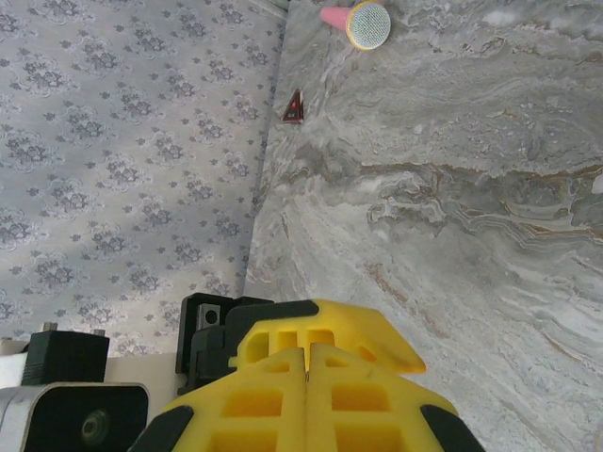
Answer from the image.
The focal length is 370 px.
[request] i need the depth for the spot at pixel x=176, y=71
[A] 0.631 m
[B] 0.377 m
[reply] A
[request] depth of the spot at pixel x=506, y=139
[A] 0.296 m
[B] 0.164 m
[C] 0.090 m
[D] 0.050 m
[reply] A
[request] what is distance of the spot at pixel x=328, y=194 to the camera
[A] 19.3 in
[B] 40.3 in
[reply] A
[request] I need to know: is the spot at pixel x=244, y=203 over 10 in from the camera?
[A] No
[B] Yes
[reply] B
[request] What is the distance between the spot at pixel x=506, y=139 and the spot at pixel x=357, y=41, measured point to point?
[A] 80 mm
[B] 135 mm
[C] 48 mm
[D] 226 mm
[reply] D
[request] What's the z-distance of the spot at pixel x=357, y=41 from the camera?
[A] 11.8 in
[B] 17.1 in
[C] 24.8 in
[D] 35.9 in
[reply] B
